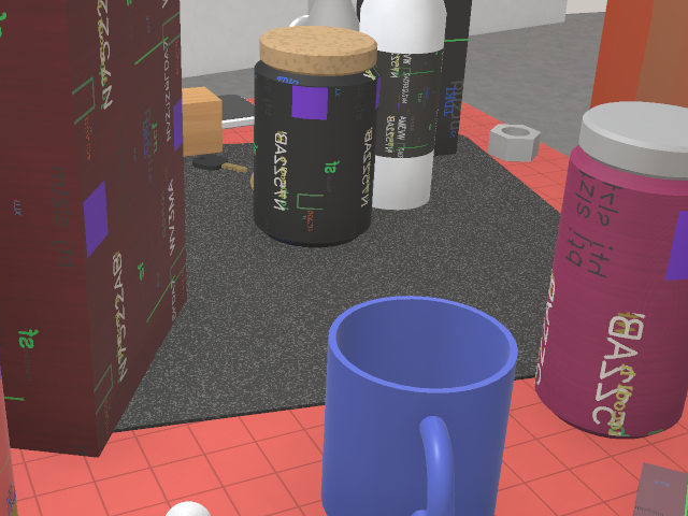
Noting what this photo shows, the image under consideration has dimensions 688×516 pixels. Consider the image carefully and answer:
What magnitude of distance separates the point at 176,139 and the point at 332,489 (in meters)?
0.21

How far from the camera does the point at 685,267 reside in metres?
0.43

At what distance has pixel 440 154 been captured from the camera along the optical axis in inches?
32.48

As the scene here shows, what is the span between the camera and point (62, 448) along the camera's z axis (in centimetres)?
43.8

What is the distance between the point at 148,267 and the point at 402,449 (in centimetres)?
18.1

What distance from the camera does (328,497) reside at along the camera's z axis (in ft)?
1.34

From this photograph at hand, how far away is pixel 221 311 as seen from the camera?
1.856 feet

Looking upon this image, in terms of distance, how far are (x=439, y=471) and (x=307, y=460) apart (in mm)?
118

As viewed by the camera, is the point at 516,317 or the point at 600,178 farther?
the point at 516,317

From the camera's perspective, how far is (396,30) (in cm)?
65.8

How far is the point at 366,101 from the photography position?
0.61 m

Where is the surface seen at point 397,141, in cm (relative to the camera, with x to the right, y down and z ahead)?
(3.8, -8.2, 69.1)

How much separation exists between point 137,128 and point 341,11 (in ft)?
1.09

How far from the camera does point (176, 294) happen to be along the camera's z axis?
55.0 centimetres

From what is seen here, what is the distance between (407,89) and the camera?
2.217 ft

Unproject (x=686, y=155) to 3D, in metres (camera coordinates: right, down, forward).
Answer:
(0.142, -0.043, 0.405)

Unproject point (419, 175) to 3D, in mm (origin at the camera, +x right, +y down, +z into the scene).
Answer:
(55, -60, 710)

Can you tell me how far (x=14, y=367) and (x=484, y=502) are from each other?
207 mm

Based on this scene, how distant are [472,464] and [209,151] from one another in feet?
1.58
